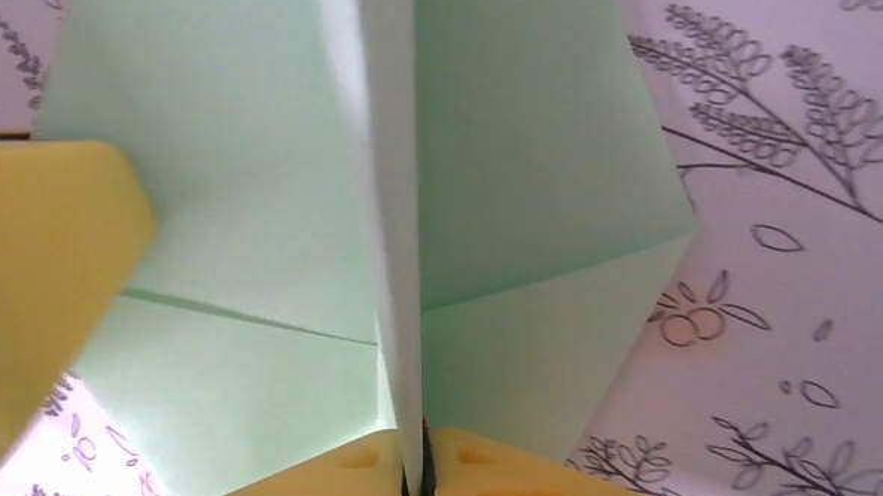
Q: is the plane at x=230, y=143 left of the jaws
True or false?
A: True
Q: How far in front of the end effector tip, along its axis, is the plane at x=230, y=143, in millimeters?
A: 39
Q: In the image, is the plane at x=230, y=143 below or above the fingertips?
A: Above
